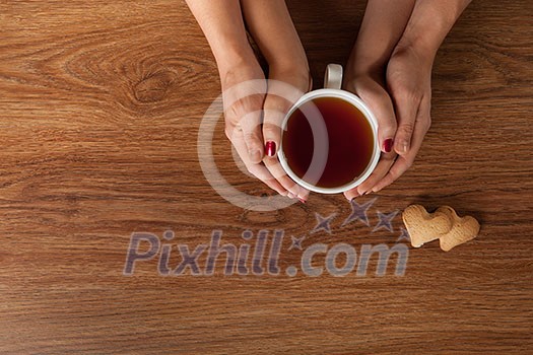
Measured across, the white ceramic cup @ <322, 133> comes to 92 millimetres.
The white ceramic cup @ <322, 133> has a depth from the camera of 881 millimetres.
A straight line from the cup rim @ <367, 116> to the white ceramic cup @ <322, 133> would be 46 millimetres long.
